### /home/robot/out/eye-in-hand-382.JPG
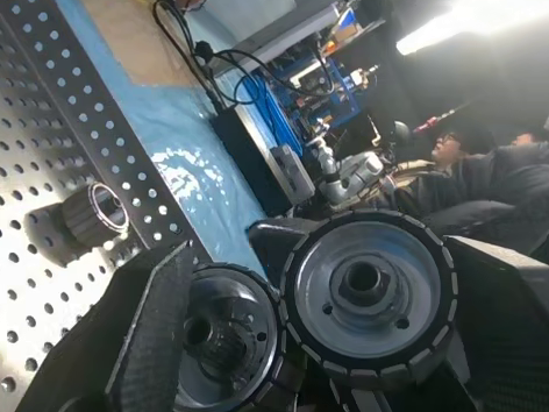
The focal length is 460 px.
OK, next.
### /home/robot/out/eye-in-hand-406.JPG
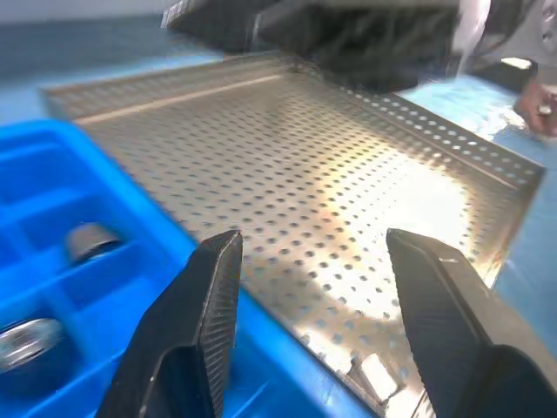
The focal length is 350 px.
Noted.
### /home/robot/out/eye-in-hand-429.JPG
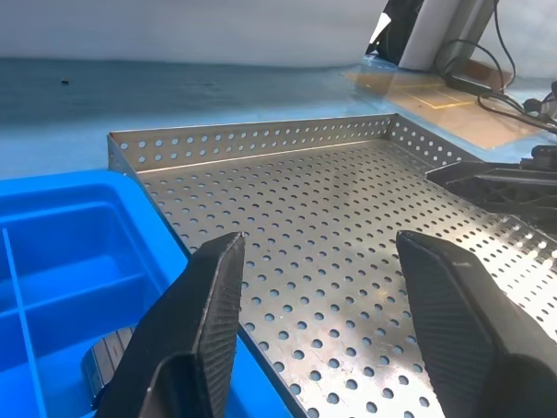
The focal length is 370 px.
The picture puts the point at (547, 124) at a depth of 0.83 meters.
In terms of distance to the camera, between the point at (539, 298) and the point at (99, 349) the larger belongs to the point at (539, 298).
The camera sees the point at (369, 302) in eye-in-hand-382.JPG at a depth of 0.09 meters.
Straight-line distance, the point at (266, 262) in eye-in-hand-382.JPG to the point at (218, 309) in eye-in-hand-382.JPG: 0.04 meters.
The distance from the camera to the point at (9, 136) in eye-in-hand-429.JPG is 0.32 meters.
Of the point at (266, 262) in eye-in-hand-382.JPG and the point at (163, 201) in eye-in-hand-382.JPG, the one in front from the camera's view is the point at (266, 262) in eye-in-hand-382.JPG.
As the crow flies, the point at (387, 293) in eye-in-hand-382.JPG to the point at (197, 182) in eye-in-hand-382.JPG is 0.46 meters.
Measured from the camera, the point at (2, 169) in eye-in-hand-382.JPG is 0.23 meters away.
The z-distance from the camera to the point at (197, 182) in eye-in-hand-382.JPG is 0.53 meters.
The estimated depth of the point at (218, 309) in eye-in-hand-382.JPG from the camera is 0.11 meters.
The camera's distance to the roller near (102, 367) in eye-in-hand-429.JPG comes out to 0.14 meters.
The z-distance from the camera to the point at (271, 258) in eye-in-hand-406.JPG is 0.27 meters.
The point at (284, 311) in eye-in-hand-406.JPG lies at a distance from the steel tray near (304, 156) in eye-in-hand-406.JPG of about 0.20 meters.
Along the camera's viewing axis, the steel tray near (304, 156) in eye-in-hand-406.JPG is 0.38 meters out.
